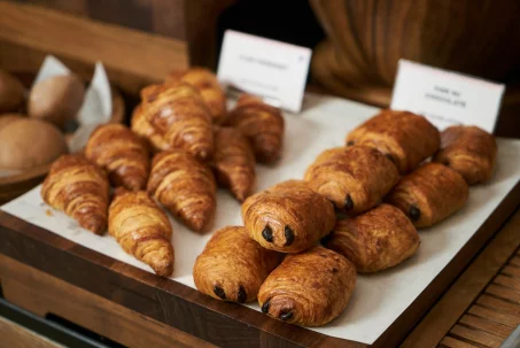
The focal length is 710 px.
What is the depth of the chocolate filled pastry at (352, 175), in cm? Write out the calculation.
Edges: (322, 151), (380, 202)
Physical size ≈ 11.5 cm
Apparent size = √((380 − 322)² + (202 − 151)²) = 77 px
Distance = focal length × physical size ÷ apparent size = 710 × 11.5 ÷ 77 = 106.0 cm
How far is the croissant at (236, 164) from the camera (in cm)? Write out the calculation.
Edges: (237, 129), (232, 194)
Physical size ≈ 11.2 cm
Apparent size = √((237 − 232)² + (194 − 129)²) = 65 px
Distance = focal length × physical size ÷ apparent size = 710 × 11.2 ÷ 65 = 122.3 cm
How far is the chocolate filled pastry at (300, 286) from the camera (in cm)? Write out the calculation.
Edges: (260, 286), (355, 285)
Physical size ≈ 12.1 cm
Apparent size = √((355 − 260)² + (286 − 285)²) = 95 px
Distance = focal length × physical size ÷ apparent size = 710 × 12.1 ÷ 95 = 90.4 cm
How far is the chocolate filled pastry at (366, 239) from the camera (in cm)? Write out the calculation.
Edges: (326, 247), (406, 215)
Physical size ≈ 12.3 cm
Apparent size = √((406 − 326)² + (247 − 215)²) = 86 px
Distance = focal length × physical size ÷ apparent size = 710 × 12.3 ÷ 86 = 101.5 cm
